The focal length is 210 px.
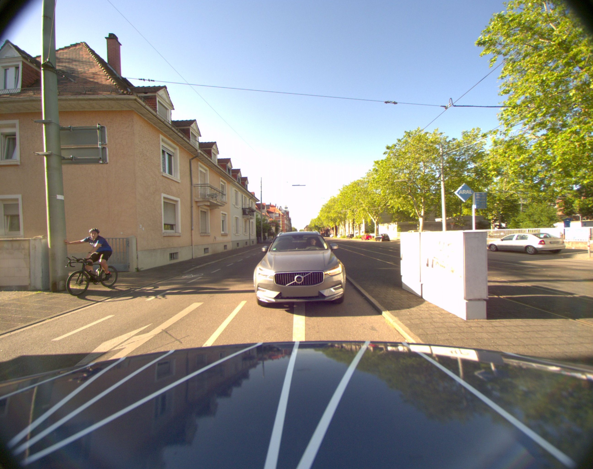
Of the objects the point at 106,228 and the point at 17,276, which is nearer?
the point at 17,276

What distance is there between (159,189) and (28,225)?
17.6 ft

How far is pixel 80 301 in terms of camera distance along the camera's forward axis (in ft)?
18.6

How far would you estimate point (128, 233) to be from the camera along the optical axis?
30.4ft

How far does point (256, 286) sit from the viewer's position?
3966mm

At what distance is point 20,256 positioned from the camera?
579cm

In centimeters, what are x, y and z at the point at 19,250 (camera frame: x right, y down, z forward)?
(-769, 37, 576)

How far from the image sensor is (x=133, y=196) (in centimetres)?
921

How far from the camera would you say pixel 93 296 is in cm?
615

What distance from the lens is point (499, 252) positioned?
16365 mm

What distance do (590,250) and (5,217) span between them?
33215mm

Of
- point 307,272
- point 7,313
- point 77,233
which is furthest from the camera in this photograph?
point 77,233

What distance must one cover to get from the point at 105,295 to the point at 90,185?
234 inches

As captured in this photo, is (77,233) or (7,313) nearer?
(7,313)

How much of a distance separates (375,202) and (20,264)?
4182 centimetres

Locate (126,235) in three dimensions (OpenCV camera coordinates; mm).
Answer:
(-7601, -61, 9253)

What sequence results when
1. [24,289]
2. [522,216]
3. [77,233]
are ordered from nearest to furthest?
[24,289]
[77,233]
[522,216]

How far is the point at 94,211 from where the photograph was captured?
9.21 m

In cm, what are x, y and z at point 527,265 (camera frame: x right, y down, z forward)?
(966, 122, 876)

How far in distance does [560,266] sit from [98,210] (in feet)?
65.0

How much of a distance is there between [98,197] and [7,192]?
4.08 m

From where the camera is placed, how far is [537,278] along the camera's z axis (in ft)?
21.3

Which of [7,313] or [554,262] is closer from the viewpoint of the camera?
[7,313]
